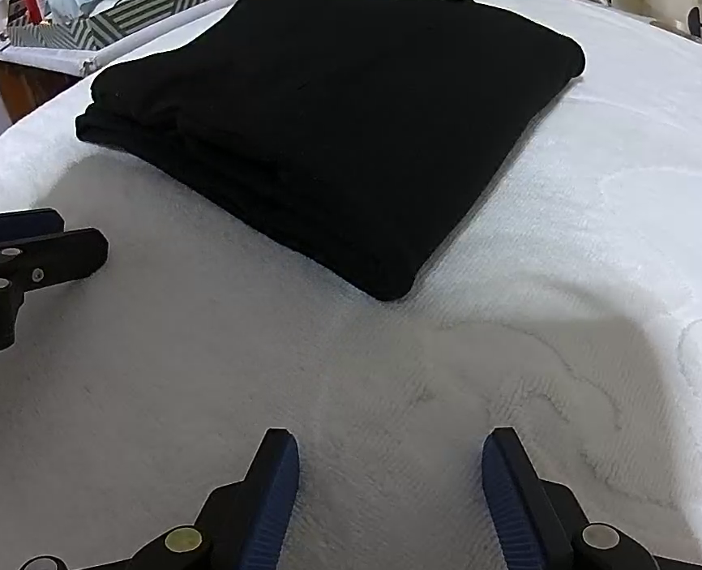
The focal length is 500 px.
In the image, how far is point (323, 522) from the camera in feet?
0.362

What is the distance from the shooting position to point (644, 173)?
0.198 metres

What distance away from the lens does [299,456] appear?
0.402 feet

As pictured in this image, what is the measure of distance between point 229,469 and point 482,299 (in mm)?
91

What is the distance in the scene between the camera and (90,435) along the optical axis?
130mm

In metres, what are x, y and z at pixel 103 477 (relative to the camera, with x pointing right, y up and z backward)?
(-0.070, -0.053, -0.121)

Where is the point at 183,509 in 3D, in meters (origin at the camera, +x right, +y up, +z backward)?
(-0.044, -0.057, -0.114)

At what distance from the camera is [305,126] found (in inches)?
6.96

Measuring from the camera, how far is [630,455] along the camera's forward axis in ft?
0.373

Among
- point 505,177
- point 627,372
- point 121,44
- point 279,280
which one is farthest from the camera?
point 121,44

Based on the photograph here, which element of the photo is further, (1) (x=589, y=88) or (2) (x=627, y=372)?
(1) (x=589, y=88)

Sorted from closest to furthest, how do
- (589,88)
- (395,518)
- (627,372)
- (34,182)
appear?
(395,518) < (627,372) < (34,182) < (589,88)

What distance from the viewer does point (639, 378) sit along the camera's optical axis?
12.9 centimetres

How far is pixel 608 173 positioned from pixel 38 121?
1.157 ft

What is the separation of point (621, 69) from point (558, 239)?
0.663 ft

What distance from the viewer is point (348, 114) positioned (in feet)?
0.607

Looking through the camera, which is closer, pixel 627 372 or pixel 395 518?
pixel 395 518

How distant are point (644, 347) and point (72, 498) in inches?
6.98

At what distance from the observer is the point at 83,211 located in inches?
8.05

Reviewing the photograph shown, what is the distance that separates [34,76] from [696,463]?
1160 millimetres

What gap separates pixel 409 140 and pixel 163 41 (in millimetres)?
294

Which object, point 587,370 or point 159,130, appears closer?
point 587,370

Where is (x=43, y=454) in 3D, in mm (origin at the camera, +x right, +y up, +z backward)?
(-95, -50, -126)
